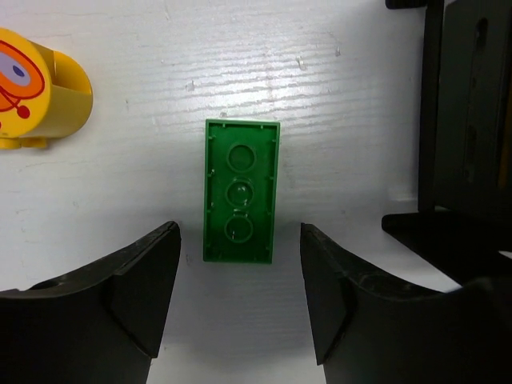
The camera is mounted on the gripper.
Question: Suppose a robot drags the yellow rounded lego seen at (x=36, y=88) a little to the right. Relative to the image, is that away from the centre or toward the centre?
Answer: toward the centre

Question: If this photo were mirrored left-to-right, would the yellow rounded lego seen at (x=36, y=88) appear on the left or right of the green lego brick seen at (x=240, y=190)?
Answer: right

